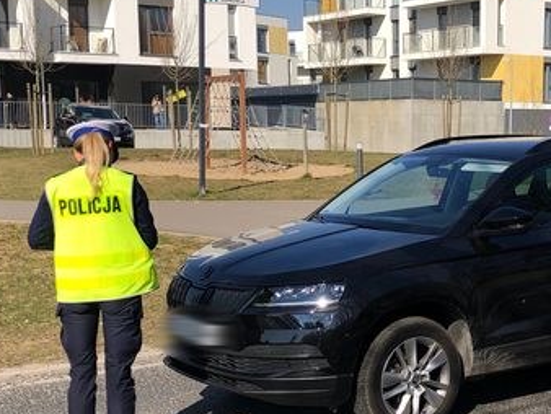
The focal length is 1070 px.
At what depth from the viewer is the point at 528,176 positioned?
264 inches

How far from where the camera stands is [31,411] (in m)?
6.88

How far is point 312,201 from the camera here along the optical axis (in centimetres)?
2103

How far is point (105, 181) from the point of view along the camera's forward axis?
5.46 metres

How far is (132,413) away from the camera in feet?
18.0

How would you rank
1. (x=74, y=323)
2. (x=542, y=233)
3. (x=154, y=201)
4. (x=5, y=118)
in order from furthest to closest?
(x=5, y=118), (x=154, y=201), (x=542, y=233), (x=74, y=323)

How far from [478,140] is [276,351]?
2.63 meters

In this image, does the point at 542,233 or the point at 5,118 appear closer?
the point at 542,233

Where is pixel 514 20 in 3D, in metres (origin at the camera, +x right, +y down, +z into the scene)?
(12.48, -9.78, 55.93)

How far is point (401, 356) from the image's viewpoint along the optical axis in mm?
5969

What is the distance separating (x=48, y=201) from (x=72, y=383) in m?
0.94

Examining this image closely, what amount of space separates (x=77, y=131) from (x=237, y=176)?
69.6 feet

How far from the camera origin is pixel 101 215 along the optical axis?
546 cm

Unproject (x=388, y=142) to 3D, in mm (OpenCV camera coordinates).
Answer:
(4723, -2682, 44752)

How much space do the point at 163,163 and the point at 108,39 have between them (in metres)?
20.8

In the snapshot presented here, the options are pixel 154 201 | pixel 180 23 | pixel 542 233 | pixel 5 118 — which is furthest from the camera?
pixel 180 23

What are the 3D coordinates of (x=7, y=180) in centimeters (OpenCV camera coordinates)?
(-535, -50, 2268)

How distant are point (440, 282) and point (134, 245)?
5.67 ft

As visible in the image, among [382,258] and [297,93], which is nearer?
[382,258]

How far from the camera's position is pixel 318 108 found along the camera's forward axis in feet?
157

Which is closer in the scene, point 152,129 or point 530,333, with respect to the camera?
point 530,333

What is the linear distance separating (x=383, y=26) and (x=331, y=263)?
202 feet

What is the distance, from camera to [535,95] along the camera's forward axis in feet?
187
